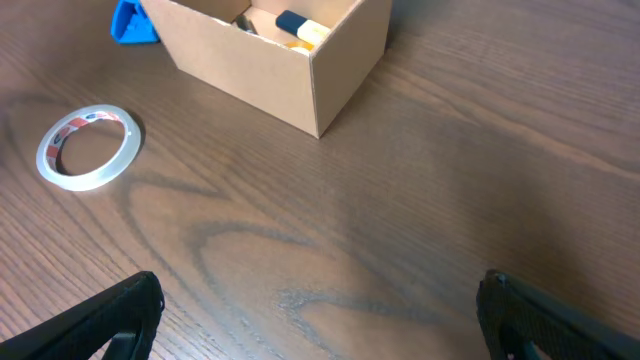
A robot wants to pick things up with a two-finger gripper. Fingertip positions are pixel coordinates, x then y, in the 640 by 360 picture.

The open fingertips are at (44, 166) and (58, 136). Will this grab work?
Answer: No

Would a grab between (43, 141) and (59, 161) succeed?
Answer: No

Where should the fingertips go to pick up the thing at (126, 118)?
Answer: [[108, 130], [135, 108]]

